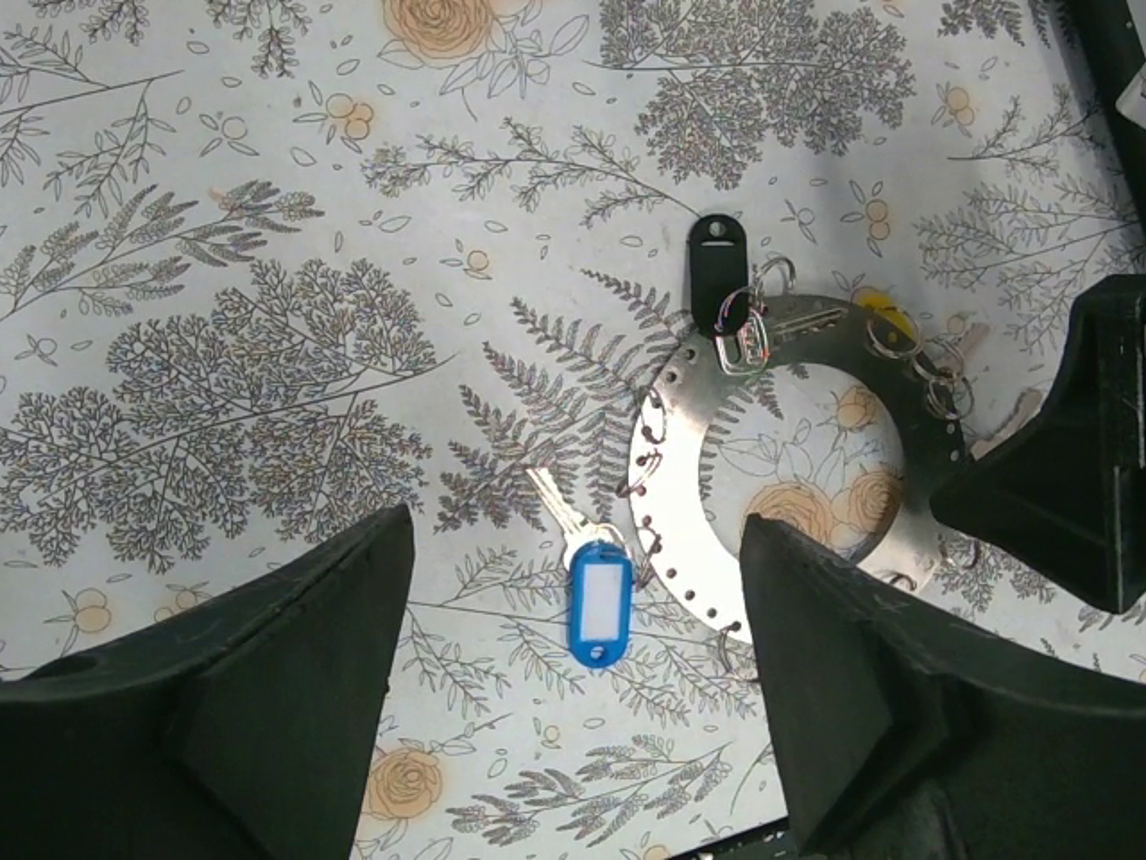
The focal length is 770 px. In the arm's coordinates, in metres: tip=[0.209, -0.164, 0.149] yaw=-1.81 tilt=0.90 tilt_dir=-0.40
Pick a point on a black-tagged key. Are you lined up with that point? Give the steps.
Black-tagged key: pixel (715, 255)
Going straight down, the gripper lands at: (503, 491)
Gap right in the picture ≈ 0.079 m
Gap up in the picture ≈ 0.090 m
Picture right, in the arm's axes = (cos(yaw), sin(yaw)) = (cos(-1.81), sin(-1.81)) = (-0.237, -0.972)
Picture up, in the arm's axes = (-sin(yaw), cos(yaw)) = (0.972, -0.237)
Move = gap right × picture right + gap up × picture up = 0.079 × (-0.237, -0.972) + 0.090 × (0.972, -0.237) = (0.069, -0.098) m
Target = tip + move = (0.209, -0.164) + (0.069, -0.098) = (0.278, -0.262) m
Length of the move = √(0.069² + (-0.098)²) = 0.120 m
Lined up (within 0.02 m)? 0.120 ≥ 0.02, so no
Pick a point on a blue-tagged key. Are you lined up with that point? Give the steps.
Blue-tagged key: pixel (598, 604)
Going straight down, the gripper lands at: (503, 491)
Gap right in the picture ≈ 0.035 m
Gap up in the picture ≈ -0.042 m
Picture right, in the arm's axes = (cos(yaw), sin(yaw)) = (cos(-1.81), sin(-1.81)) = (-0.237, -0.972)
Picture up, in the arm's axes = (-sin(yaw), cos(yaw)) = (0.972, -0.237)
Move = gap right × picture right + gap up × picture up = 0.035 × (-0.237, -0.972) + (-0.042) × (0.972, -0.237) = (-0.049, -0.024) m
Target = tip + move = (0.209, -0.164) + (-0.049, -0.024) = (0.160, -0.188) m
Length of the move = √((-0.049)² + (-0.024)²) = 0.055 m
Lined up (within 0.02 m)? 0.055 ≥ 0.02, so no
